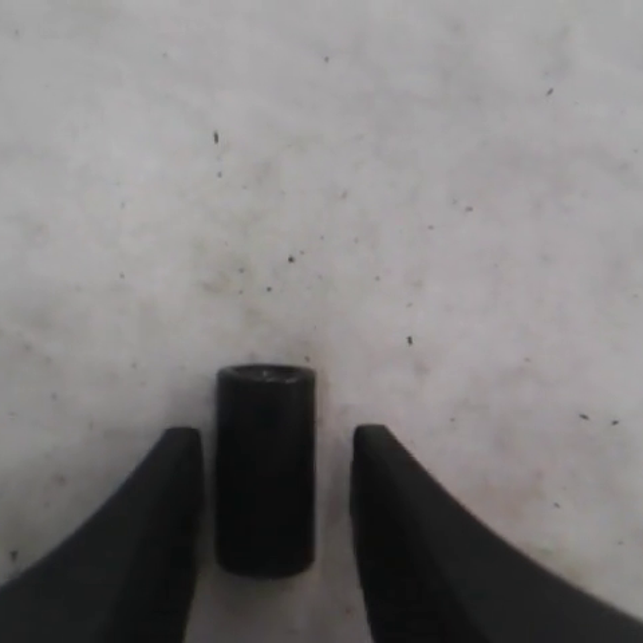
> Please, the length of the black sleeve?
Approximately 3.6 cm
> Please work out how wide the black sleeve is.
Approximately 1.8 cm
